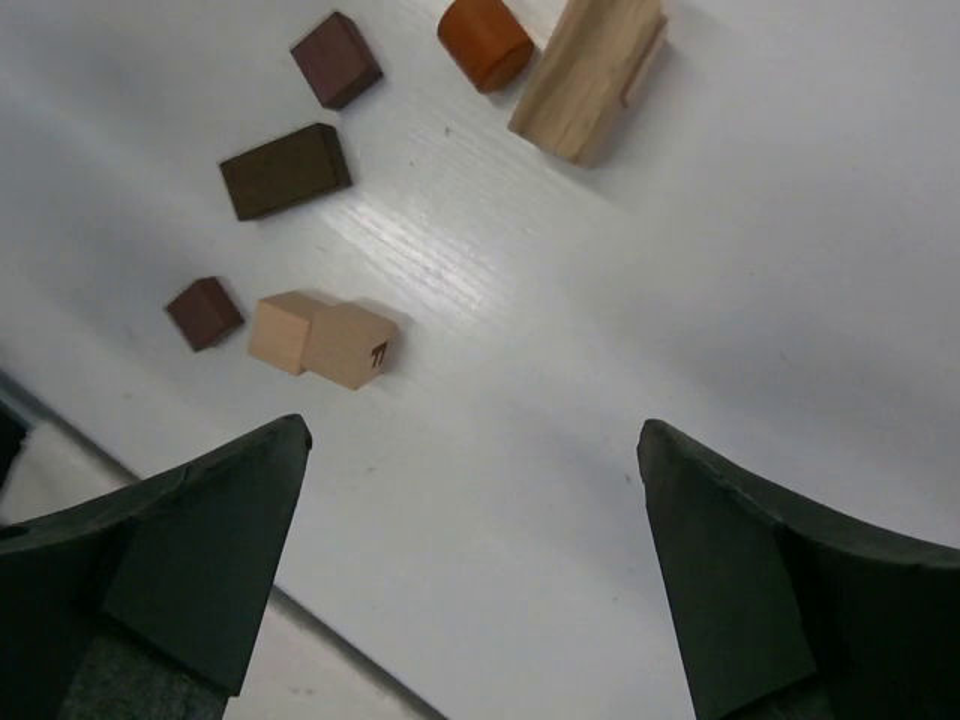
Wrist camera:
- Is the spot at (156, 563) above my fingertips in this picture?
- No.
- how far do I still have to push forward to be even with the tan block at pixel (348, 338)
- 10.2 centimetres forward.
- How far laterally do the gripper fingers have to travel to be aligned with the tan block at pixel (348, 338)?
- 6.3 centimetres left.
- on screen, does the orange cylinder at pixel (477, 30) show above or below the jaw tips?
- The orange cylinder at pixel (477, 30) appears above the jaw tips in the picture.
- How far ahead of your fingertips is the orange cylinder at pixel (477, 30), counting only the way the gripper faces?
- Something like 16.2 centimetres.
